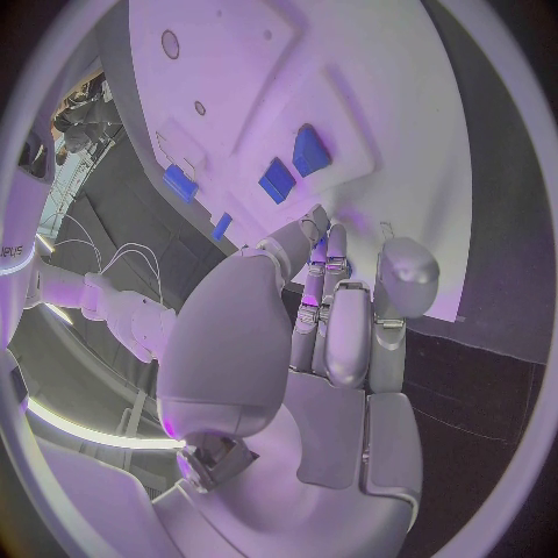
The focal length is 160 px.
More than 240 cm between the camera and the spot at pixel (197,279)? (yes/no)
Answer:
no
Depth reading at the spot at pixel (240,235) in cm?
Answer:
27.8 cm
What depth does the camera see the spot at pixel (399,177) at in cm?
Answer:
6.8 cm
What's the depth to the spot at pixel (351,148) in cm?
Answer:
6.9 cm
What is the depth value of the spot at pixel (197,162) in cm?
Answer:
15.2 cm
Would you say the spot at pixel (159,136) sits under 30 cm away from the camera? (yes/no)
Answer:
yes
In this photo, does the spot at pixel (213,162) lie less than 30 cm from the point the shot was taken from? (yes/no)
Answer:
yes
